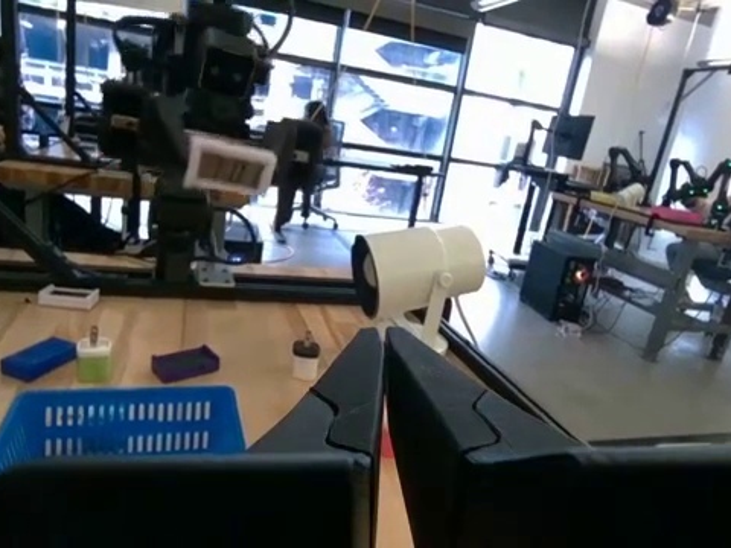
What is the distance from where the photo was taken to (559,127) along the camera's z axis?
147.67 inches

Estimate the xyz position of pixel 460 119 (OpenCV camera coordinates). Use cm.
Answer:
(84.4, -137.9, 443.7)

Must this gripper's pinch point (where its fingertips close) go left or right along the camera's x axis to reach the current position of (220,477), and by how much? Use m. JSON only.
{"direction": "left", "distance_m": 0.016}

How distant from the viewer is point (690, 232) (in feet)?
9.197

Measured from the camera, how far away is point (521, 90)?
14.596 ft

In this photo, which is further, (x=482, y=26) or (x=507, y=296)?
(x=482, y=26)

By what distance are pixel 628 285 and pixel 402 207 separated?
190.4 cm

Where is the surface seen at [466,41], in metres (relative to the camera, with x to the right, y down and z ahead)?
(0.867, -1.997, 4.260)

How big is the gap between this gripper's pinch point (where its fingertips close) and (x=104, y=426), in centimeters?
34.2

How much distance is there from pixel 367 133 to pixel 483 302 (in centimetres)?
177.9

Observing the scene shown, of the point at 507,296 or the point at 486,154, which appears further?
the point at 486,154

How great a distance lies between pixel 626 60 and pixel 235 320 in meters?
4.360

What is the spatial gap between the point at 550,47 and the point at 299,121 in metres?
4.641

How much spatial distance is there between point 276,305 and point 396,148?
3.859 meters

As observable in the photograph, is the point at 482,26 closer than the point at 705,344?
No

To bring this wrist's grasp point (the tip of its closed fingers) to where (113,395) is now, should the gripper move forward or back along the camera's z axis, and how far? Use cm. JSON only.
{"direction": "forward", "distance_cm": 25.4}

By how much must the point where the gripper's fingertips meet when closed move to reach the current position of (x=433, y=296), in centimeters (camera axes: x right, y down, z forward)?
(7.8, 1.0, 51.4)

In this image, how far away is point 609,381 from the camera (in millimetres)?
2732

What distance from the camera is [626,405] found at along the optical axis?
249.9 cm

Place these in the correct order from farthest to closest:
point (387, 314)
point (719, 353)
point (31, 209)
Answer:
point (719, 353) > point (31, 209) > point (387, 314)

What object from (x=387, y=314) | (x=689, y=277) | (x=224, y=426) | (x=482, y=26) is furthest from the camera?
(x=482, y=26)

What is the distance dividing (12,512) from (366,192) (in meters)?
4.395

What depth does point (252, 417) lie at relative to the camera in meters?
0.461

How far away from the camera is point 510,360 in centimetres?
279.4

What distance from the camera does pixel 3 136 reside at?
1.556m

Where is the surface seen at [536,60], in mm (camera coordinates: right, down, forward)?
(1506, -1886, 4390)

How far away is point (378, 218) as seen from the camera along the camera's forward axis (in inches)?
174.84
